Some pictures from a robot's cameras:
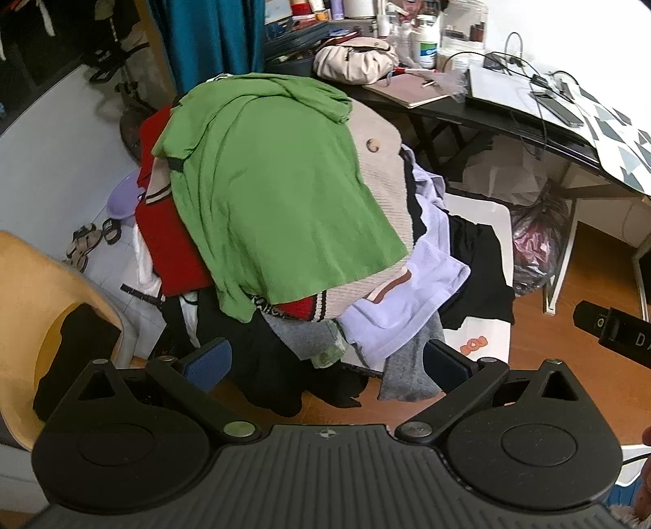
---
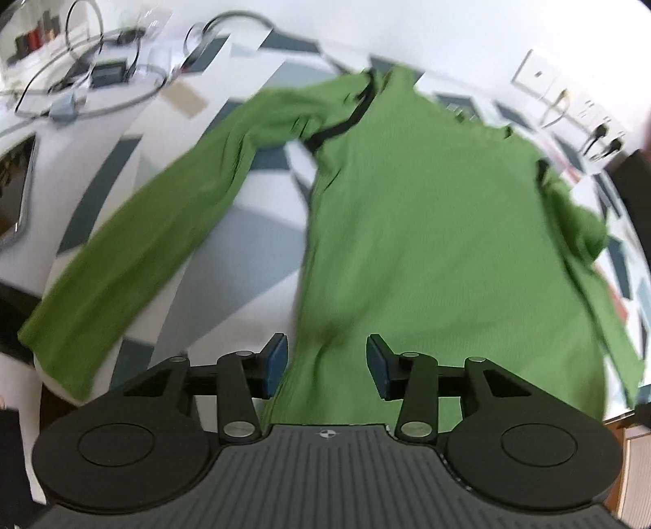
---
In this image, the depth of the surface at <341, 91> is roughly 32.2 centimeters.
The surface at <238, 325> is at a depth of 20.4 centimeters.
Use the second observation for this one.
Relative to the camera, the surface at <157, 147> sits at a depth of 25.7 centimeters.
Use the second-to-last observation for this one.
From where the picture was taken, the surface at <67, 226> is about 143.4 centimeters away.
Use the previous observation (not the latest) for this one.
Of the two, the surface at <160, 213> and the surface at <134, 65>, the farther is the surface at <134, 65>.
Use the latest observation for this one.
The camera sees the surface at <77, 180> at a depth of 21.2 centimeters.
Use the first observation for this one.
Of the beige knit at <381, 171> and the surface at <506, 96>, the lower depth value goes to the beige knit at <381, 171>.
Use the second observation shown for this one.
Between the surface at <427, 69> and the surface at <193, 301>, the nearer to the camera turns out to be the surface at <193, 301>.
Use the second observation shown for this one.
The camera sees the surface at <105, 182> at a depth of 22.2 centimeters.
